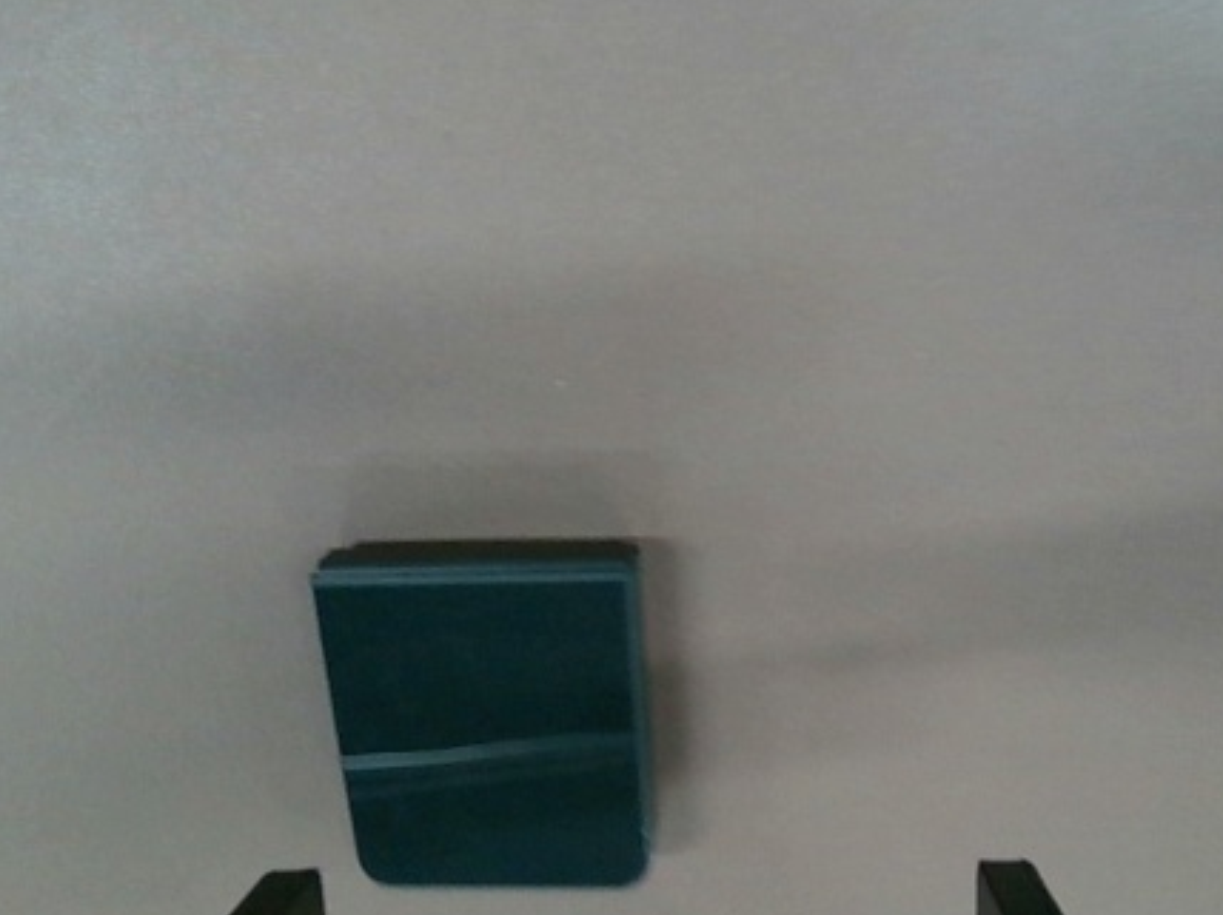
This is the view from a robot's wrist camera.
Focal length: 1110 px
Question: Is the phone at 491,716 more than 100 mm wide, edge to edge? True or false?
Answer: False.

